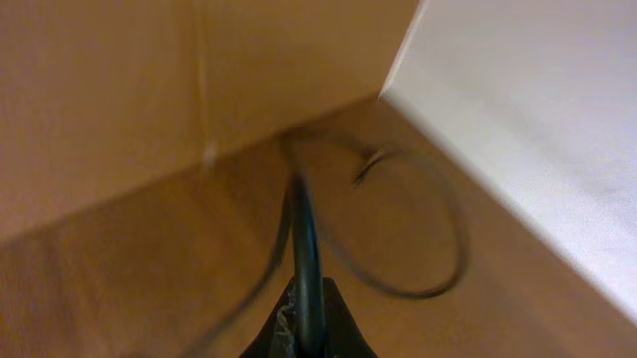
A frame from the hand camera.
Question: does the camera sit more than 70 cm from the spot at 604,109
[A] No
[B] Yes
Answer: A

Question: The spot at 555,142 is it farther from camera than the spot at 485,196?
[A] No
[B] Yes
Answer: A

Question: Range to the spot at 162,141?
[A] 41.7 cm
[B] 18.1 cm
[C] 27.5 cm
Answer: A

Question: what depth is the spot at 392,190 at
[A] 35.9 cm
[B] 55.8 cm
Answer: B

Question: Taking depth into account, what's the distance between the spot at 128,68 and the spot at 392,190?
[A] 160.0 cm
[B] 81.6 cm
[C] 41.7 cm
Answer: C

Question: i need the depth for the spot at 128,68
[A] 4.8 cm
[B] 17.0 cm
[C] 31.9 cm
[D] 9.1 cm
Answer: C

